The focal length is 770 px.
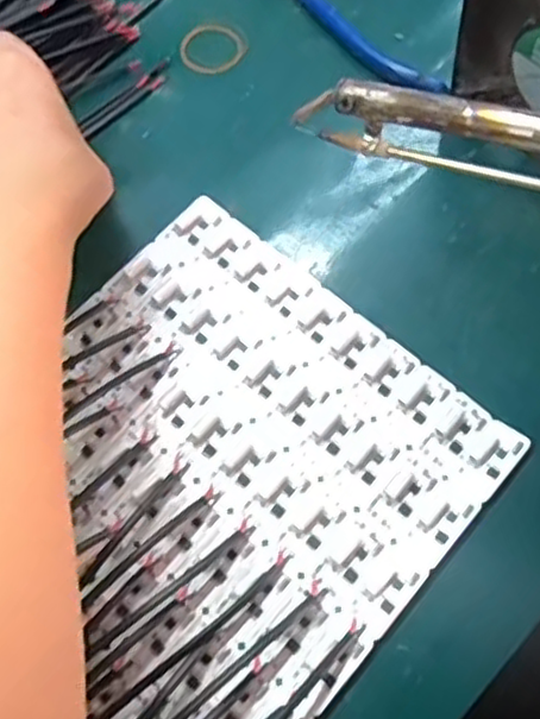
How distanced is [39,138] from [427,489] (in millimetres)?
210

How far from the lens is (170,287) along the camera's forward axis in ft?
1.198

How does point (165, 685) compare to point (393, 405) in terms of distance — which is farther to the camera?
point (393, 405)

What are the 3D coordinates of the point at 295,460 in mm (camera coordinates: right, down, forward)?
(11, 43, 330)

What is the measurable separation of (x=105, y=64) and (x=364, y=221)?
0.170 m

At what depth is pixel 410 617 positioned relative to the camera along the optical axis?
30.3 cm

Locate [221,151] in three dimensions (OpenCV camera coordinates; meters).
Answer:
(-0.025, -0.107, 0.399)

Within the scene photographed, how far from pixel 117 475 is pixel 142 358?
5.4 centimetres

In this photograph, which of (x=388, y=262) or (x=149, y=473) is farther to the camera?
(x=388, y=262)

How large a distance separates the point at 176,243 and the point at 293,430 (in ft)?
0.359

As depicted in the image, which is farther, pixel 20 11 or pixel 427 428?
pixel 20 11

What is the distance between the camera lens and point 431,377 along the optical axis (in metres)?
0.339

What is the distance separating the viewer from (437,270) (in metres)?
0.361

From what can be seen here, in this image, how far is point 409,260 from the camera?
0.364 m

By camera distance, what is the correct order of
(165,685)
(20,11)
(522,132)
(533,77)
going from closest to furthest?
1. (522,132)
2. (165,685)
3. (533,77)
4. (20,11)

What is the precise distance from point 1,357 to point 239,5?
27.8cm

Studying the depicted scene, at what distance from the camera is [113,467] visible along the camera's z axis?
334mm

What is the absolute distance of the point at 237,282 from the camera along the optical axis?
363 mm

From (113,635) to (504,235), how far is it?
24.5 cm

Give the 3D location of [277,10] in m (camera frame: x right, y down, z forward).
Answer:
(0.005, -0.197, 0.431)

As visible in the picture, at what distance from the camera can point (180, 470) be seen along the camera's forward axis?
13.07 inches

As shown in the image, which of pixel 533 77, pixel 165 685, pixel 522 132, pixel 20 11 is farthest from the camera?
pixel 20 11

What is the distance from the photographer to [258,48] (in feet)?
1.378
